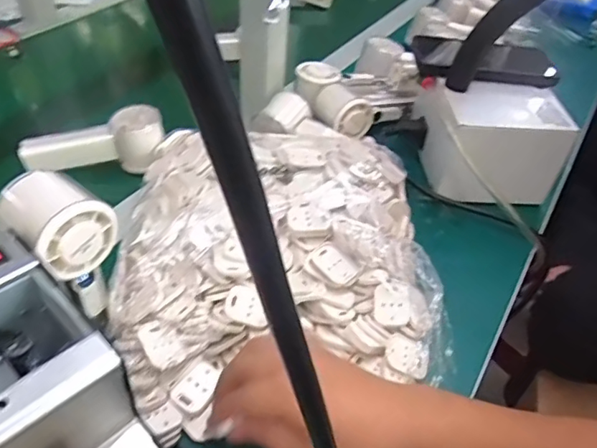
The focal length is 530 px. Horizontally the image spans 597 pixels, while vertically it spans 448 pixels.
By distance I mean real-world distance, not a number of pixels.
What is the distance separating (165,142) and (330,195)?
0.647ft

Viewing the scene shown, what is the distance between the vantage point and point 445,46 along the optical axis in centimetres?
62.8

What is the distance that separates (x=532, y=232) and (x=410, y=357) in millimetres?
207

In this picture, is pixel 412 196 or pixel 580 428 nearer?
pixel 580 428

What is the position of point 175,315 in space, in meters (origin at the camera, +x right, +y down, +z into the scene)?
(-0.098, 0.073, 0.425)

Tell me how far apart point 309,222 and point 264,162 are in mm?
96

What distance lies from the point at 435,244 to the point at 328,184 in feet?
0.545

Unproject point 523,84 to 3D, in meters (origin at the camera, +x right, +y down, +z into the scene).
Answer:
(0.248, -0.154, 0.585)

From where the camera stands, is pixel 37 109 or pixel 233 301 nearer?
pixel 233 301

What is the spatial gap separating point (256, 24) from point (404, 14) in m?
0.575

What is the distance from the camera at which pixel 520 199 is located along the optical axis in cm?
59.7

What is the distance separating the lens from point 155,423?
373 millimetres

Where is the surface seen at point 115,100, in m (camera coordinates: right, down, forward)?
(-0.371, -0.252, 1.079)

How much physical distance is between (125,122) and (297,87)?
0.215 meters

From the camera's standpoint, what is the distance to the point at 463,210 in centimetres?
57.7

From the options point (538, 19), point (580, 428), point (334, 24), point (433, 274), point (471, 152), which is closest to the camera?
point (580, 428)

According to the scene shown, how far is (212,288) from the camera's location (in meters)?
0.443

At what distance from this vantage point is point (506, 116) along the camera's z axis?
0.540 metres

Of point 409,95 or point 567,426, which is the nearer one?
point 567,426

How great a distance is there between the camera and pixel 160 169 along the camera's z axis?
0.551 meters

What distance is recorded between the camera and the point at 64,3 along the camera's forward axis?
2.816 ft

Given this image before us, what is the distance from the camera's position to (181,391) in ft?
1.319

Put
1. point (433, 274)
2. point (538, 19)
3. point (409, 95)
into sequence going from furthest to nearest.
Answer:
point (538, 19), point (409, 95), point (433, 274)
